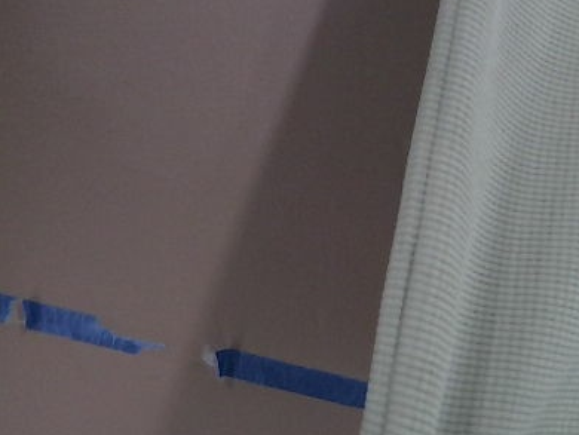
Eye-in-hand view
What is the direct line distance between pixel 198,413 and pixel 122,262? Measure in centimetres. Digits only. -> 6.0
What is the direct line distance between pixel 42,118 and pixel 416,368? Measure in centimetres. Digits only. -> 15.7
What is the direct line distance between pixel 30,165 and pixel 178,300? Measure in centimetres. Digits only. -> 6.8
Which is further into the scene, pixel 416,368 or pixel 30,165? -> pixel 30,165
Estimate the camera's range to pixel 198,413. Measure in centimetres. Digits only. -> 24.6
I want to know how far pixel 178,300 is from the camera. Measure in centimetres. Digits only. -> 24.4
